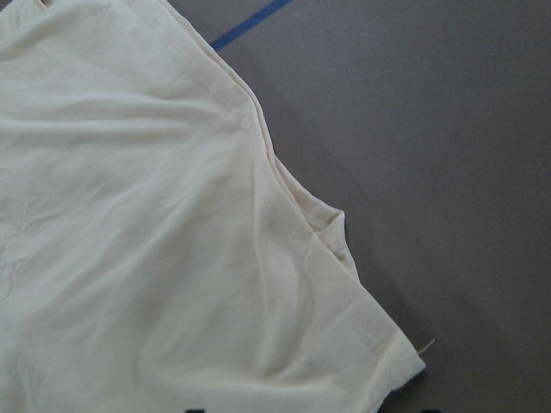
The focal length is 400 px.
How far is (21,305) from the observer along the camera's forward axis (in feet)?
0.921

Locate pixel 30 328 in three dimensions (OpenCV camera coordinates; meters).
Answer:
(-0.168, 0.084, 0.270)

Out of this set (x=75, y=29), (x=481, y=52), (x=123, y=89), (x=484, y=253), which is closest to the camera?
(x=484, y=253)

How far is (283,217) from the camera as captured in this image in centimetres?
25.8

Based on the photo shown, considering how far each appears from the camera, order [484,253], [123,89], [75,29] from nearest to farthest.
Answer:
[484,253], [123,89], [75,29]

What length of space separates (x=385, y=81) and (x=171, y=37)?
171mm

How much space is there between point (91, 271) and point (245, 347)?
11.7cm

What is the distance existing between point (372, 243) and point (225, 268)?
0.094 m

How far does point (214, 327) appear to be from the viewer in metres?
0.247

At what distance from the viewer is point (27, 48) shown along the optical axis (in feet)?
1.150

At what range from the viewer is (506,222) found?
0.735ft

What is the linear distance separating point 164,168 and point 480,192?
0.681 ft

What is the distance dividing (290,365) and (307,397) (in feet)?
0.065

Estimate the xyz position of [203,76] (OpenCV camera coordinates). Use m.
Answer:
(-0.055, -0.097, 0.300)

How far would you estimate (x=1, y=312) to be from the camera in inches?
11.44

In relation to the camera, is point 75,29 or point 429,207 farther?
point 75,29

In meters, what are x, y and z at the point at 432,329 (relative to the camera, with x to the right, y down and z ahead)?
(0.086, 0.069, 0.220)

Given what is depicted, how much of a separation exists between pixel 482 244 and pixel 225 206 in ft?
0.521

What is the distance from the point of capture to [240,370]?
0.779 feet

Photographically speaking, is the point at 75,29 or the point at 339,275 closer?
the point at 339,275

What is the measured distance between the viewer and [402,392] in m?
0.216

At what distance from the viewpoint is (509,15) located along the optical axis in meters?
0.253
